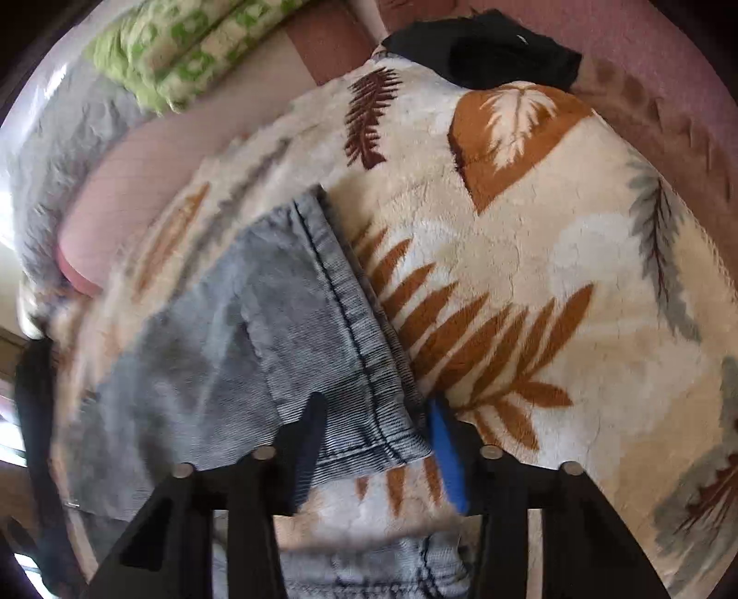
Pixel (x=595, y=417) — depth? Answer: 3.9 inches
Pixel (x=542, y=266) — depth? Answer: 5.2 inches
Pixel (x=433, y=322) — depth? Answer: 5.6 inches
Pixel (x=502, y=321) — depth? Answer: 5.2 inches
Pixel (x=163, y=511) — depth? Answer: 1.9 inches
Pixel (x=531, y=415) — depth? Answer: 4.4 inches
